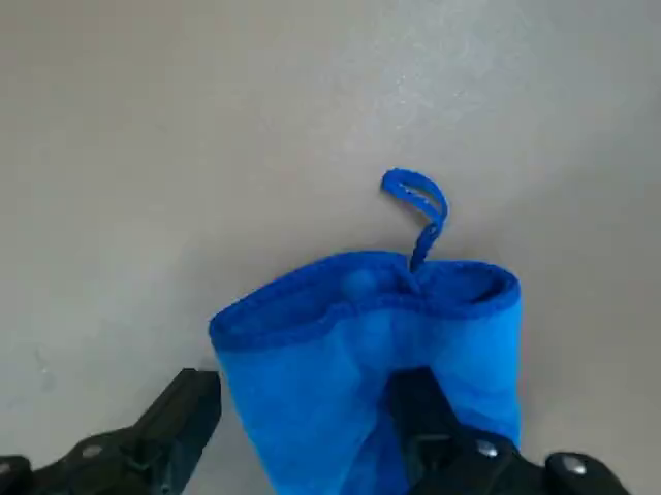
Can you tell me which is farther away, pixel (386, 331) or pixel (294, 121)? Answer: pixel (294, 121)
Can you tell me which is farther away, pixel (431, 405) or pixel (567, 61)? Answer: pixel (567, 61)
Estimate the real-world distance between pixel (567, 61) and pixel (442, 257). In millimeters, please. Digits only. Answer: 85
